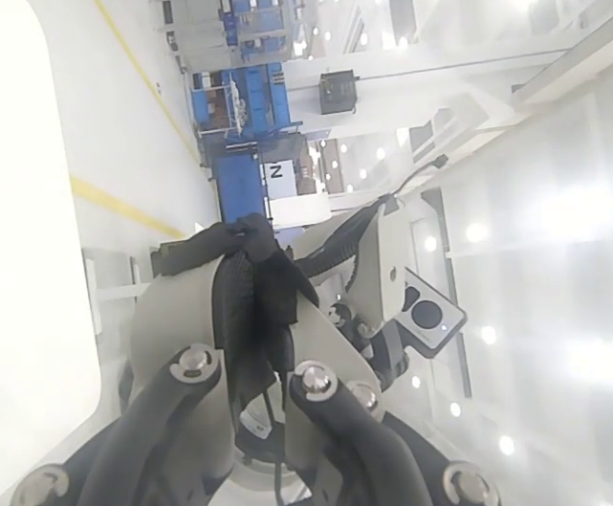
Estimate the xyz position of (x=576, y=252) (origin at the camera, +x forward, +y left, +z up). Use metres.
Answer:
(4.980, -2.901, -0.009)

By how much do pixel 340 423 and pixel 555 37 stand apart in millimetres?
6156

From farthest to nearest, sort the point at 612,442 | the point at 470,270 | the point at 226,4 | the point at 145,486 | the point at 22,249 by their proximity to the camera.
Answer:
the point at 470,270
the point at 226,4
the point at 612,442
the point at 22,249
the point at 145,486

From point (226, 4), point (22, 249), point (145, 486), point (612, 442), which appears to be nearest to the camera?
point (145, 486)

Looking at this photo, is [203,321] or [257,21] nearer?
[203,321]

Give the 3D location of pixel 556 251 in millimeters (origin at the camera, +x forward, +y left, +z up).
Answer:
(5190, -2808, 2)

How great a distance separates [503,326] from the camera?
5815 millimetres

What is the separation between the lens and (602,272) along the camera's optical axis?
4.714 m

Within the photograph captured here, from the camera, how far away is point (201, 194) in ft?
18.799

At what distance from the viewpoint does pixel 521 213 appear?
560.9 centimetres

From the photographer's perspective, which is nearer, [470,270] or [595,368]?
[595,368]

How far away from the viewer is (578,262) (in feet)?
16.268

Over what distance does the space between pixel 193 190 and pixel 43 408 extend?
5.073 m

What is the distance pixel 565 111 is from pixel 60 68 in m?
5.099

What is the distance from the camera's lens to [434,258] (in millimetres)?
6863

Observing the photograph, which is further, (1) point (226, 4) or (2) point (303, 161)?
(2) point (303, 161)

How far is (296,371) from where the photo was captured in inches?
3.76

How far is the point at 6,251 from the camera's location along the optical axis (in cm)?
44.4

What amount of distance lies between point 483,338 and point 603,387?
62.48 inches

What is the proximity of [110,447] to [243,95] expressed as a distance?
6360mm

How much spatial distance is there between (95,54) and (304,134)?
387.2 centimetres

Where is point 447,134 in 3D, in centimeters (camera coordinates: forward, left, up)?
(642.2, -196.3, 167.8)

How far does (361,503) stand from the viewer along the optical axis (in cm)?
7.5
